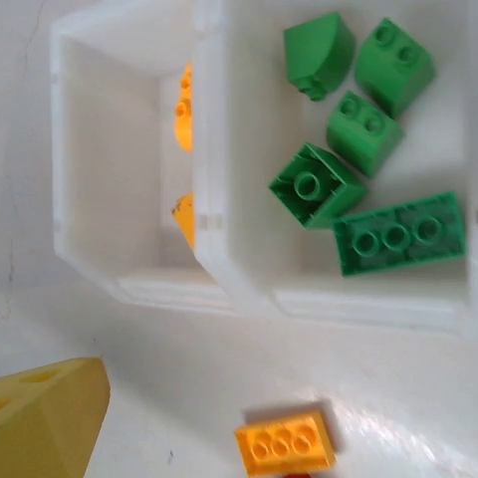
If you nudge a selection box from the orange lego seen at [290, 443] to the green brick seen at [418, 233] on this image using arrow keys, do you press left or right?
a. left b. right
-> b
Does moving the green brick seen at [418, 233] a short way to the right in the image take it farther from the orange lego seen at [290, 443]?
a. yes b. no
-> a
Which of the green brick seen at [418, 233] or the orange lego seen at [290, 443] has the larger y coordinate if y increases downward in the image?
a. the orange lego b. the green brick
-> a
